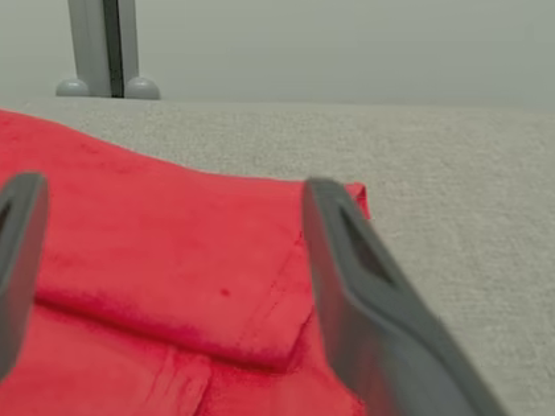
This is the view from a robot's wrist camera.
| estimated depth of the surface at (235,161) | 13.3 in |
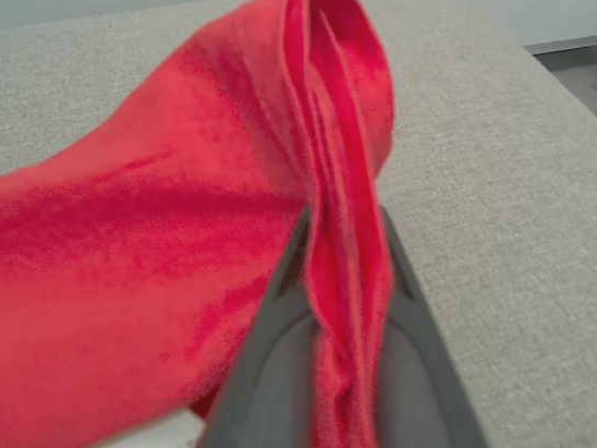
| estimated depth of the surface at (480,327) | 7.2 in |
